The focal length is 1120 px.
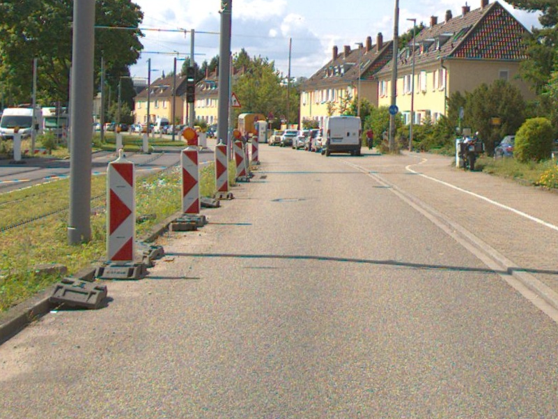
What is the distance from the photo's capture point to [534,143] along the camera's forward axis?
1645 inches

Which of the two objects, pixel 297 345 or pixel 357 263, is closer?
pixel 297 345

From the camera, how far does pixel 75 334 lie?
8.76 metres

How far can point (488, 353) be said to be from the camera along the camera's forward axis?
26.0 feet

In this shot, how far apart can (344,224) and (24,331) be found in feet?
31.4

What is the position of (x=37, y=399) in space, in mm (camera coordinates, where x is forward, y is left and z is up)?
(6706, 1378, -1038)

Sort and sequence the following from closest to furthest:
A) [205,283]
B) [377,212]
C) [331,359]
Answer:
[331,359], [205,283], [377,212]

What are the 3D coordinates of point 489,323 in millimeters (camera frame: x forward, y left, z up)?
(8974, -1685, -866)

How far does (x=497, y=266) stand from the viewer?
1280 cm

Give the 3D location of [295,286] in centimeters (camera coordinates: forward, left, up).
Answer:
(1099, -17, -70)

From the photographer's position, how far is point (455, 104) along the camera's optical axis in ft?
237

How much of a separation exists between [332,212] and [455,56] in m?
57.1

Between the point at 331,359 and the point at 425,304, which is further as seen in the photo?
the point at 425,304

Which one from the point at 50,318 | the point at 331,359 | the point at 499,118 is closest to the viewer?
the point at 331,359

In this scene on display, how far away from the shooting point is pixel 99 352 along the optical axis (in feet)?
26.1

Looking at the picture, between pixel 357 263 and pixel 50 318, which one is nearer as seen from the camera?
pixel 50 318

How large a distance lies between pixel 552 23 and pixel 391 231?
195 feet

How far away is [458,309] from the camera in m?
9.64

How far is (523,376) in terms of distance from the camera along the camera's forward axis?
7.14 metres

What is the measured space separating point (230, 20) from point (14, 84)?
3989 centimetres

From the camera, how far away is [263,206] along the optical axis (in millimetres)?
22306

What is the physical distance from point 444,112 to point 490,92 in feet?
36.2

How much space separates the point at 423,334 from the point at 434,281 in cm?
294
